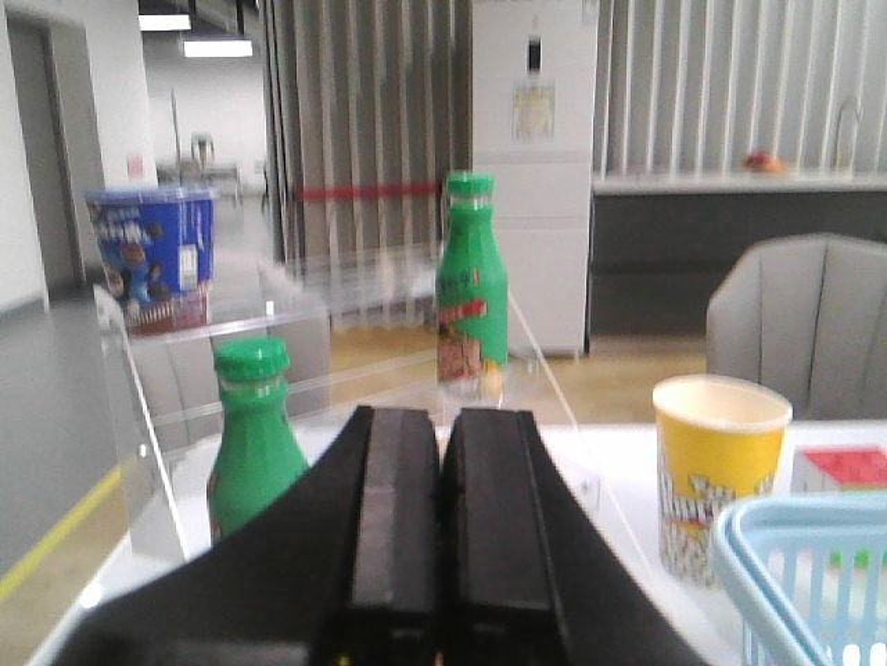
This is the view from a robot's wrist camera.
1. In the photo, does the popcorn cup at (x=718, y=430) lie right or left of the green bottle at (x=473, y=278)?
right
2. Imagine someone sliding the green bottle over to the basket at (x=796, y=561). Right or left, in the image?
right
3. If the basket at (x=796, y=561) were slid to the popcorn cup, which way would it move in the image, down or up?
up
